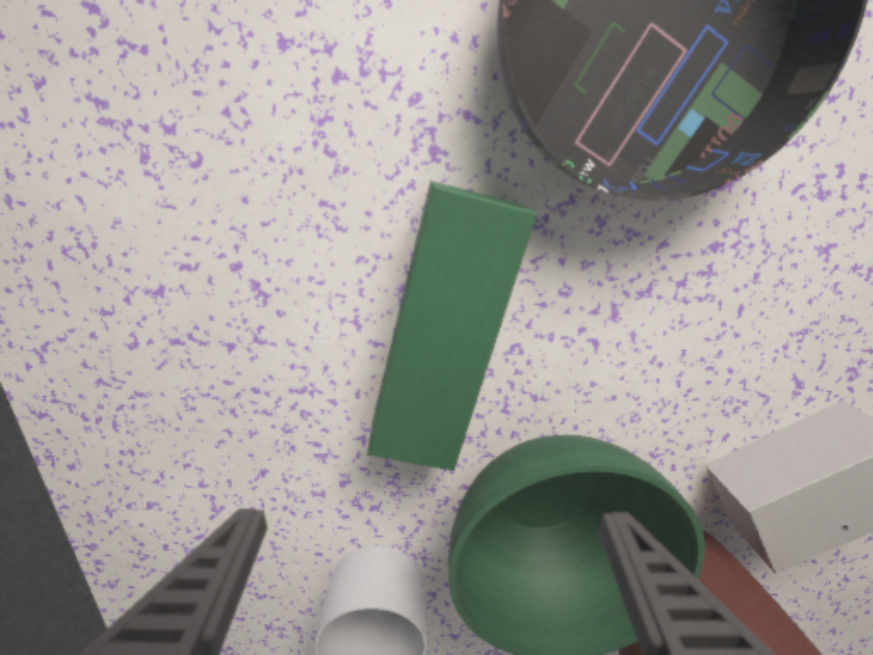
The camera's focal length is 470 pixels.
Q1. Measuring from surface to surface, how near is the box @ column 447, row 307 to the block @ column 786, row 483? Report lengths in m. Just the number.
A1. 0.13

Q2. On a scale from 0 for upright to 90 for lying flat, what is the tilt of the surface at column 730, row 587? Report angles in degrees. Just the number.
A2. 4

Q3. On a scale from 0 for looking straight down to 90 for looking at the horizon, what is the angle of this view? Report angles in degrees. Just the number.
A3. 21

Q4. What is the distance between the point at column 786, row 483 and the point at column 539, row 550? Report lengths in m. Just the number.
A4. 0.11

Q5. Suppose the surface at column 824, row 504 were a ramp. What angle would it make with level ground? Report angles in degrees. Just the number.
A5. 0

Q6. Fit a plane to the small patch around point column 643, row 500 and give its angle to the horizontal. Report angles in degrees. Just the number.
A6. 60

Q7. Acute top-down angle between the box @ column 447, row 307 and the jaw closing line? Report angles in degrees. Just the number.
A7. 76

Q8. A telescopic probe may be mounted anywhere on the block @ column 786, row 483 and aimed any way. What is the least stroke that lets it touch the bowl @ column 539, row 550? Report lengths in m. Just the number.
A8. 0.03

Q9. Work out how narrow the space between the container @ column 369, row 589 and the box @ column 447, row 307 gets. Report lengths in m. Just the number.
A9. 0.07

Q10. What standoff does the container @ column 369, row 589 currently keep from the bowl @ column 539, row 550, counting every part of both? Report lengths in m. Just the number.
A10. 0.03

